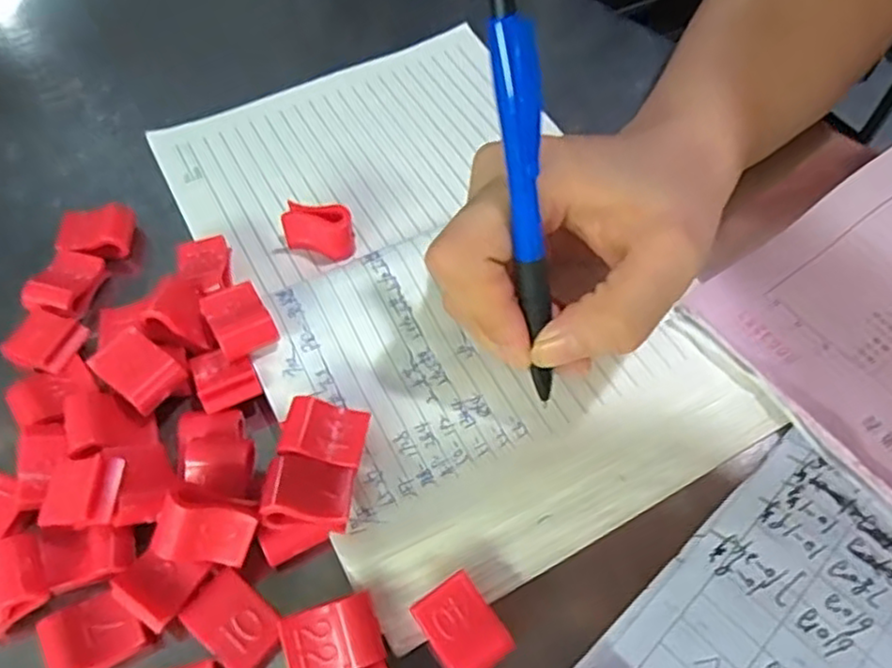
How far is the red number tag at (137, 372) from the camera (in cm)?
23.3
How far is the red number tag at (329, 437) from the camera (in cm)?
22.9
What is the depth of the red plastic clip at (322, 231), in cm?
27.6
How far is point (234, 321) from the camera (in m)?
0.24
